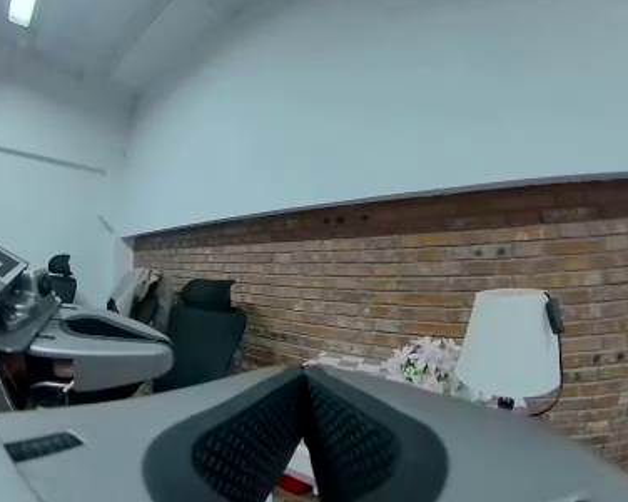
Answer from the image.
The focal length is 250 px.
Input: What's the distance to pixel [162, 301] from the camera position? Tell me briefly.
Output: 5.1 feet.
Input: What's the distance to pixel [465, 240] from the camera position? Tell me briefly.
Output: 2.8 feet.
Input: What's the distance to pixel [269, 329] from the camera position? Tell me briefly.
Output: 4.2 feet.
